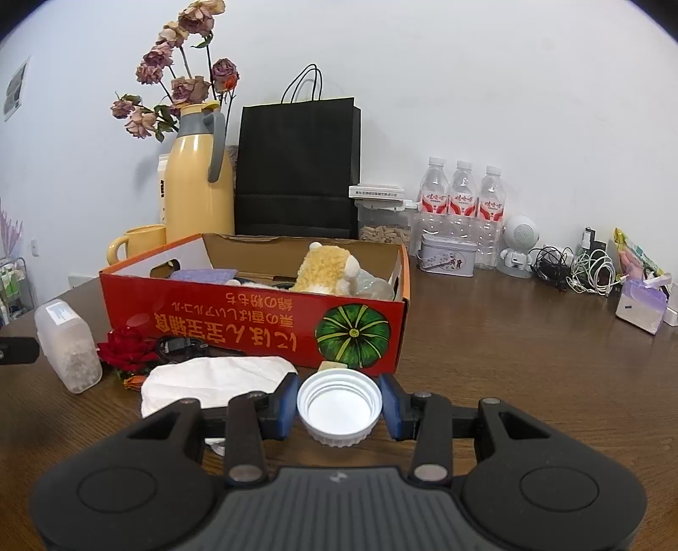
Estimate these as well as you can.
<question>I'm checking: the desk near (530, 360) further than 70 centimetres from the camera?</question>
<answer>no</answer>
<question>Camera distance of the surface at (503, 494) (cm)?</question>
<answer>about 4.6 centimetres</answer>
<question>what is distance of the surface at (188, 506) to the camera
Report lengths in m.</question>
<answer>about 0.043 metres</answer>
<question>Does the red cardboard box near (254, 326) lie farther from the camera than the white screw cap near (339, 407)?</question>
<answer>yes</answer>
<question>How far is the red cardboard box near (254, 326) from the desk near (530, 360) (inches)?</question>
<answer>about 11.1 inches</answer>
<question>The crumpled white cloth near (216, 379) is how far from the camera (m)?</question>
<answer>about 0.202 metres</answer>
